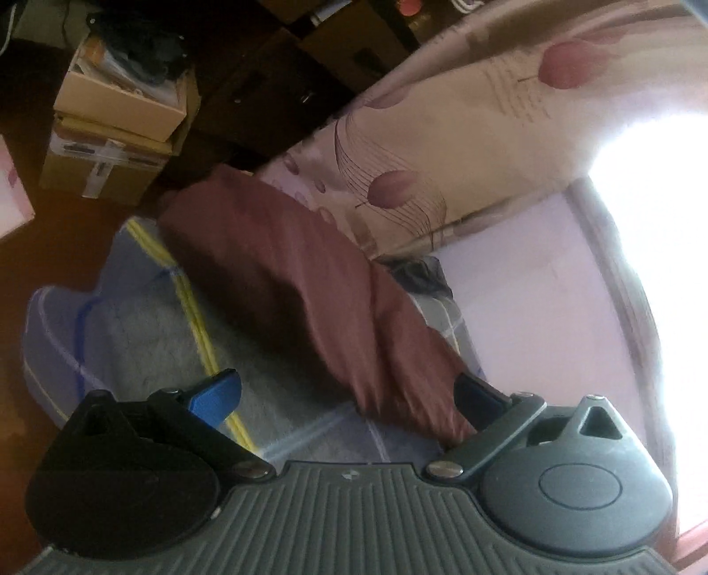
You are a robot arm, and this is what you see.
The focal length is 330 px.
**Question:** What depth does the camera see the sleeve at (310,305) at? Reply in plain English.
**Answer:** The sleeve at (310,305) has a depth from the camera of 0.15 m.

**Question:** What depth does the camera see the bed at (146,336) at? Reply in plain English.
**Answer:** The bed at (146,336) has a depth from the camera of 0.12 m.

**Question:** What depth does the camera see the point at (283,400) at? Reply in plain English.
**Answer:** The point at (283,400) has a depth from the camera of 0.17 m.

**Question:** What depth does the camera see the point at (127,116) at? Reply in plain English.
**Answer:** The point at (127,116) has a depth from the camera of 0.46 m.

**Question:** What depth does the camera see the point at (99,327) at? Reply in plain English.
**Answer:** The point at (99,327) has a depth from the camera of 0.11 m.

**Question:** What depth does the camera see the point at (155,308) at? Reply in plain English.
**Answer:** The point at (155,308) has a depth from the camera of 0.13 m.

